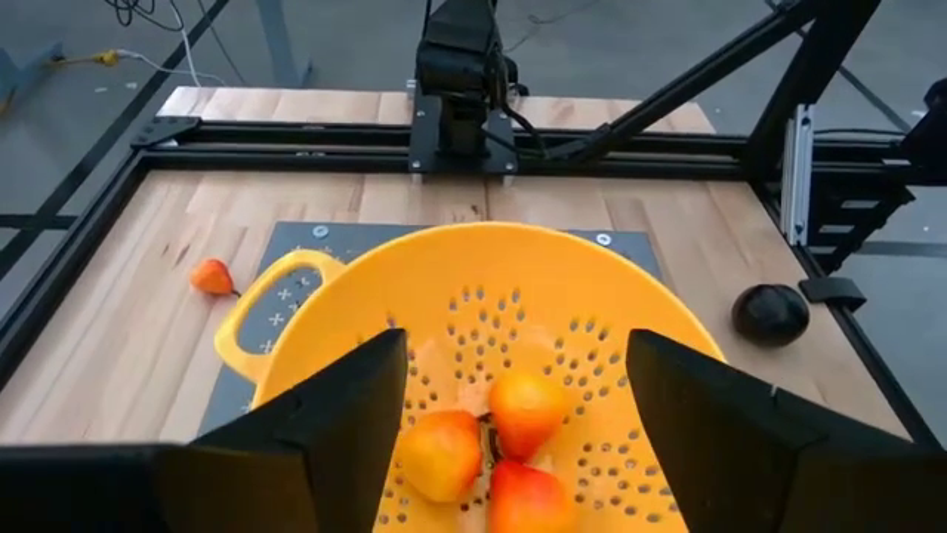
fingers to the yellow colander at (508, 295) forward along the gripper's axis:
9.9 centimeters.
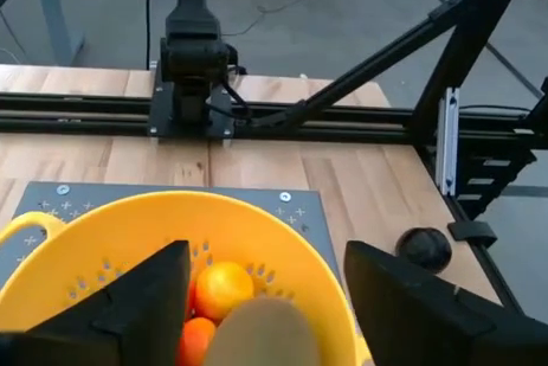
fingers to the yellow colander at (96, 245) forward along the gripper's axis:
7.7 centimeters.
